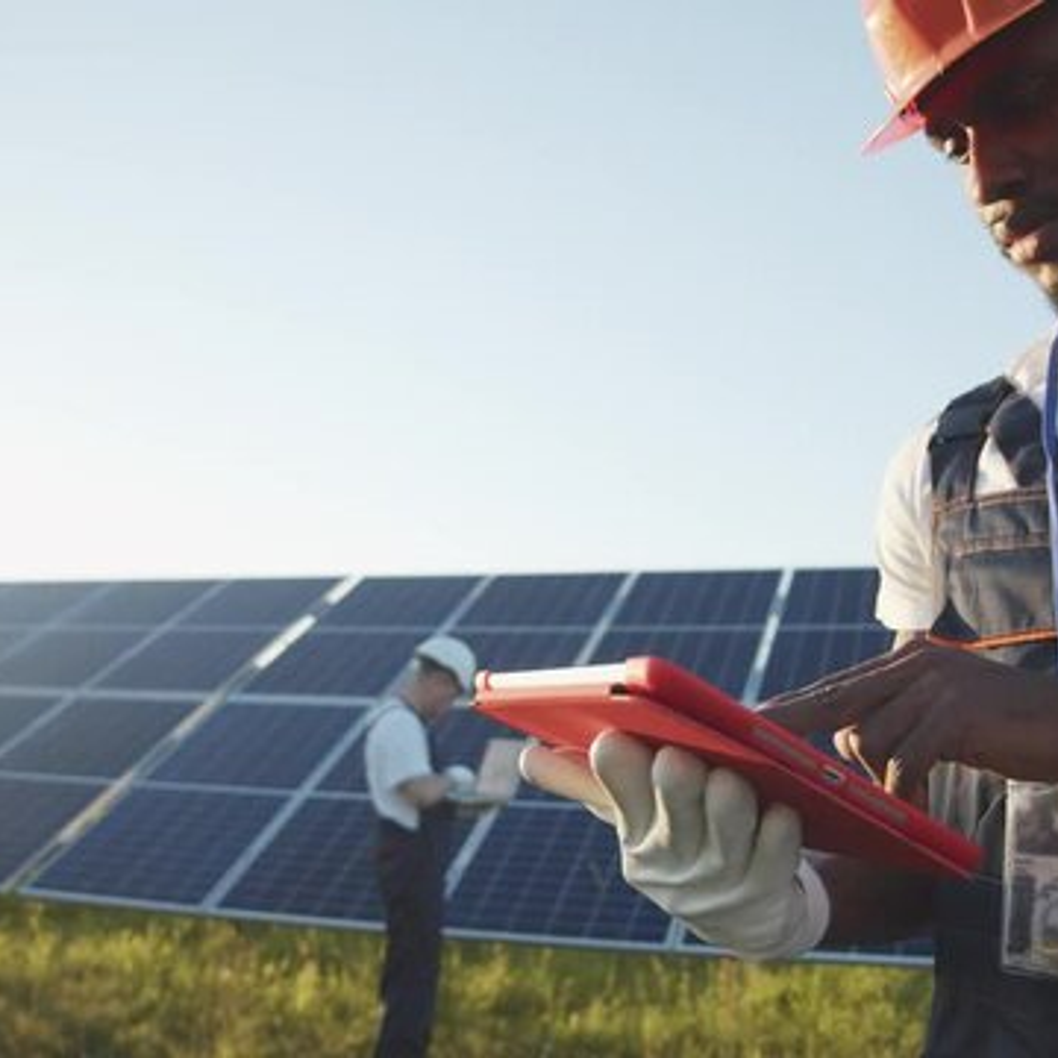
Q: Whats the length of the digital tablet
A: 226mm
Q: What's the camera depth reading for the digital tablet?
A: 614mm
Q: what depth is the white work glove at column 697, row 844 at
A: 714mm
